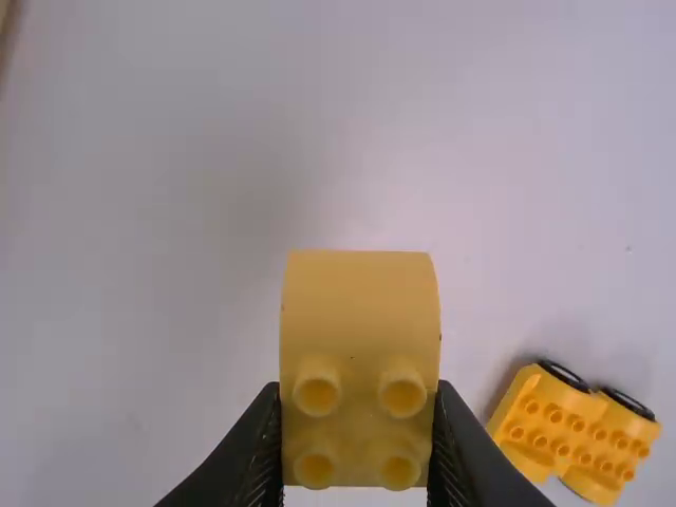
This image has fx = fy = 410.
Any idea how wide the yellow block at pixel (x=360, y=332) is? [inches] I'd put it at 1.3 inches.
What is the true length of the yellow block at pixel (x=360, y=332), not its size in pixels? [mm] I'd put the yellow block at pixel (x=360, y=332) at 53 millimetres.
